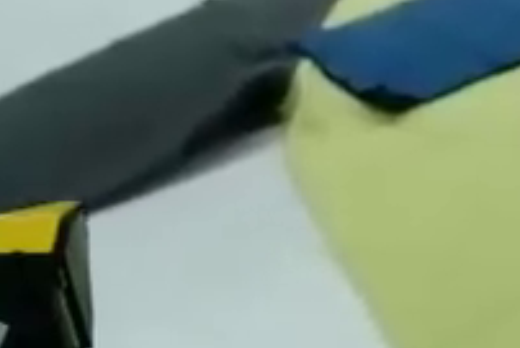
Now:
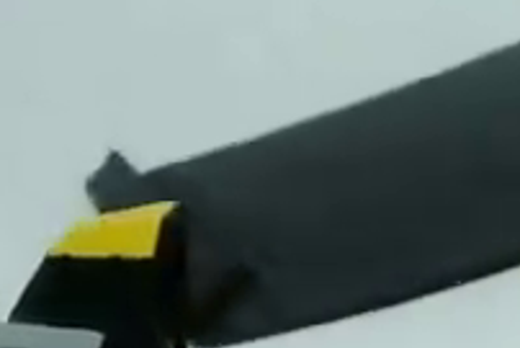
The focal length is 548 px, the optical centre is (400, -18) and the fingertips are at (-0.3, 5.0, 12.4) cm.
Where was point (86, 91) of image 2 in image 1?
out of view
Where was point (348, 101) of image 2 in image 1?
[3, 93]
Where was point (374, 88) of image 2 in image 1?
[23, 80]
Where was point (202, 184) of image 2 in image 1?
out of view
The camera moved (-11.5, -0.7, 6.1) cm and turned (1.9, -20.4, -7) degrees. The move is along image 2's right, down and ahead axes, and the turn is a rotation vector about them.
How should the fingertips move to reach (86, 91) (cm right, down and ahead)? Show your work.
In image 1: out of view, so can't triangulate
Depth by eye: about 25.9 cm
Right of the camera: about -17.1 cm
Down from the camera: about 5.9 cm
Offset = (right, down, depth) - fingertips = (-17.1, 5.9, 25.9) - (-0.3, 5.0, 12.4) = (-16.8, 0.9, 13.5) cm
Between the fingers? no
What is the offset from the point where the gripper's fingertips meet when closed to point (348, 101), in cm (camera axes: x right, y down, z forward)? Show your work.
In image 1: (3, 93)
Lens distortion: too large to triangulate
Depth by eye: about 26.7 cm
Right of the camera = (x - centre x) * depth / focal length = (348 - 400) * 26.7 / 548 = -2.5 cm
Down from the camera = (y - centre y) * depth / focal length = (101 - (-18)) * 26.7 / 548 = 5.8 cm
Offset = (right, down, depth) - fingertips = (-2.5, 5.8, 26.7) - (-0.3, 5.0, 12.4) = (-2.2, 0.8, 14.3) cm
Between the fingers? no
